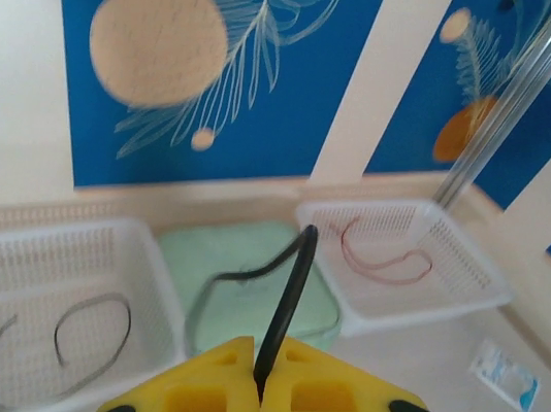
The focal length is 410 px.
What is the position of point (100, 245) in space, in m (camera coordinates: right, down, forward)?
(-0.268, 0.061, 0.607)

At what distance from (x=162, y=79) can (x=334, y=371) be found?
0.525 meters

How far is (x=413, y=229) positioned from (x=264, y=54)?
1.720ft

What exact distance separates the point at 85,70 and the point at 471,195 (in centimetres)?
83.8

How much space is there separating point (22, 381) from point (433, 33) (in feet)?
2.541

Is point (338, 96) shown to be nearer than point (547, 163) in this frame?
Yes

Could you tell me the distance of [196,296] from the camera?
1.837 ft

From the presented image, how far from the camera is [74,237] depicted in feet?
1.898

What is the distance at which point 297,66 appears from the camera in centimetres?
60.2

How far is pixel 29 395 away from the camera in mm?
481

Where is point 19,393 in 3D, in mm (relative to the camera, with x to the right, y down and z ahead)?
(-316, 232, 479)

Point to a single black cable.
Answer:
(288,293)

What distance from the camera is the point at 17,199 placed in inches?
22.35

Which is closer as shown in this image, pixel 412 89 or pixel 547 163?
pixel 412 89

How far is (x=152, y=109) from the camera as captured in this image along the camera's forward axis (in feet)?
1.830

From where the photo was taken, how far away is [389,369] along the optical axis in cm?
66.4

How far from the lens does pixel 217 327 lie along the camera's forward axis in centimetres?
53.2

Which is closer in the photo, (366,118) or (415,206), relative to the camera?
(366,118)
